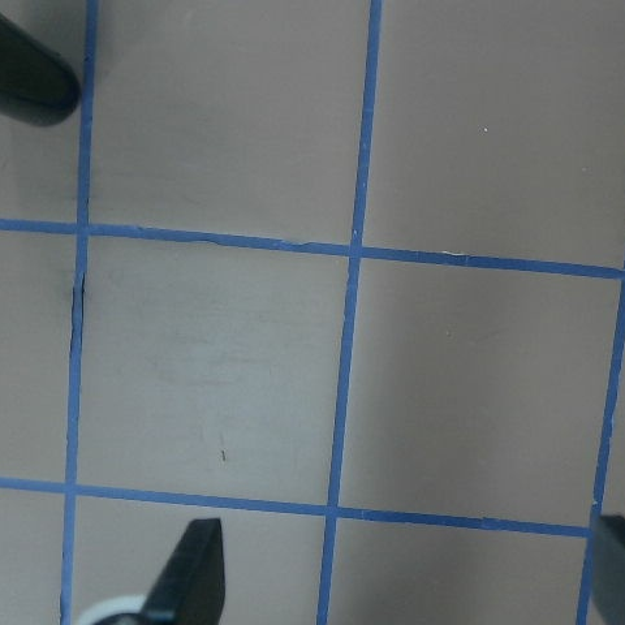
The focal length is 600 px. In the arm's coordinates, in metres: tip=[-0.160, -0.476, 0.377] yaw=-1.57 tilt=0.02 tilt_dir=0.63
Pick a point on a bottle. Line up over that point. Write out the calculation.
Bottle: at (3, 72)
Where the gripper would land: (375, 341)
Error right in the image ≈ -0.257 m
Error up in the image ≈ 0.202 m
Image right, in the arm's axes = (cos(yaw), sin(yaw)) = (cos(-1.57), sin(-1.57)) = (0.001, -1.000)
Image up, in the arm's axes = (-sin(yaw), cos(yaw)) = (1.000, 0.001)
Move = error right × image right + error up × image up = -0.257 × (0.001, -1.000) + 0.202 × (1.000, 0.001) = (0.202, 0.257) m
New position = tip + move = (-0.160, -0.476) + (0.202, 0.257) = (0.042, -0.219) m
Distance to move = √(0.202² + 0.257²) = 0.327 m
Already lined up (within 0.02 m)? 0.327 ≥ 0.02, so no
